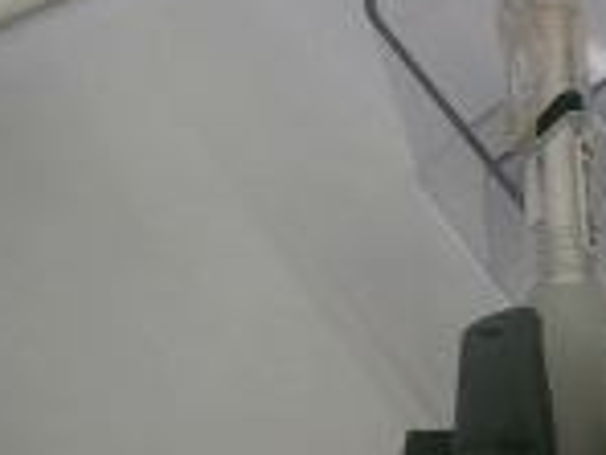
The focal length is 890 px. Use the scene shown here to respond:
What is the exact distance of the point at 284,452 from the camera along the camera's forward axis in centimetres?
26.3

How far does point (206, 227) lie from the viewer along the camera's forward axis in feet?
0.938

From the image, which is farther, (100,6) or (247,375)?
(100,6)

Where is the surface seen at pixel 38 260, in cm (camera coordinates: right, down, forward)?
(-7.8, 1.1, 29.4)

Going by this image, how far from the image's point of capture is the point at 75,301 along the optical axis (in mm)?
288

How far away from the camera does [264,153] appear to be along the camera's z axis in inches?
11.37

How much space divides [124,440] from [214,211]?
7.4 cm

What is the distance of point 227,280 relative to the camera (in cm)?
28.0

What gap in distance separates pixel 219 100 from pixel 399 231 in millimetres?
71

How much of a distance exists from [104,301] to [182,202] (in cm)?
3.8

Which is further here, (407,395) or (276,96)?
(276,96)

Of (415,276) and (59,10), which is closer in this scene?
(415,276)

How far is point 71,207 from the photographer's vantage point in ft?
0.972

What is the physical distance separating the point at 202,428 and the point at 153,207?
0.230ft

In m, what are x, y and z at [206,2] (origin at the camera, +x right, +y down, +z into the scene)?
(-0.029, -0.071, 0.306)

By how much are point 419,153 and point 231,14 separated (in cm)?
8.3

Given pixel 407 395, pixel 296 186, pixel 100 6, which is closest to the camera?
pixel 407 395

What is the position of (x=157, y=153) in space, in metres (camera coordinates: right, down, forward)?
(-0.043, -0.022, 0.296)

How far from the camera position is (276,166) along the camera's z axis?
0.287m

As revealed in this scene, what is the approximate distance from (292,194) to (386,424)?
7.6 centimetres

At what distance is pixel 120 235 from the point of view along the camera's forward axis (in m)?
0.291

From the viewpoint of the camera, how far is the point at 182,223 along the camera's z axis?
0.945 feet

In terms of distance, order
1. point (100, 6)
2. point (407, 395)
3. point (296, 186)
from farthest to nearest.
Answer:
point (100, 6), point (296, 186), point (407, 395)
